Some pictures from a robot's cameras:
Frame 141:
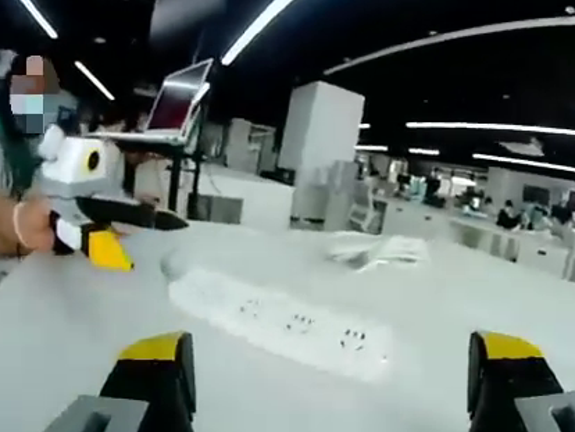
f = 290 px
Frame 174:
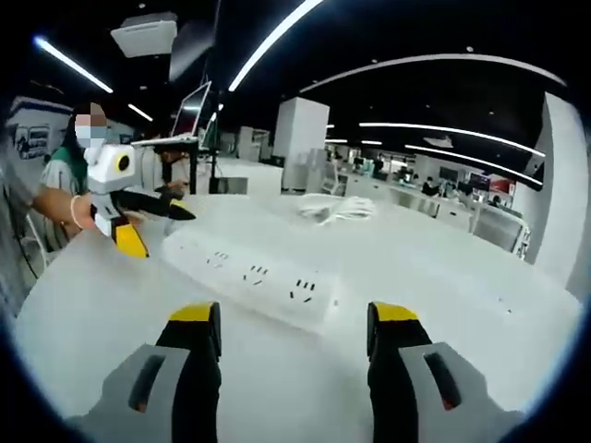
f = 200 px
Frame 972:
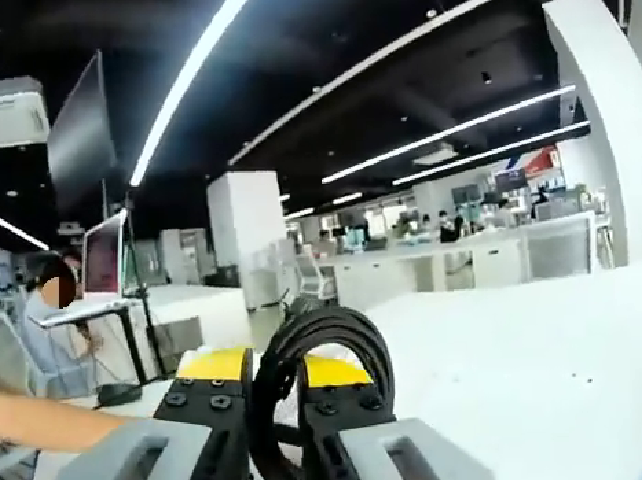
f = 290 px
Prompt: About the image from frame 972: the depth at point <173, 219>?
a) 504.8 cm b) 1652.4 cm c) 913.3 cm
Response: a)

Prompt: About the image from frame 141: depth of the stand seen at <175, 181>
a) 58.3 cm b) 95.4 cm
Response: b)

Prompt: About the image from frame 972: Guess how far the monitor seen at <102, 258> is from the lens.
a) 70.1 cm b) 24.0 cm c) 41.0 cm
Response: a)

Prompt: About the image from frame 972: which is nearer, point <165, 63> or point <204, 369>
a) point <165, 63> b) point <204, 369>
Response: b)

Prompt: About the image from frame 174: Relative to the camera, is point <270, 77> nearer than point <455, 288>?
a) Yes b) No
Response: b)

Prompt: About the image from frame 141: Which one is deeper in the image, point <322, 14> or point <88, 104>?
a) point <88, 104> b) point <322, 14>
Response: a)

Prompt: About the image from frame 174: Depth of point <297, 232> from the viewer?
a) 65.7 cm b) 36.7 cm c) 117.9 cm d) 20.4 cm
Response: b)

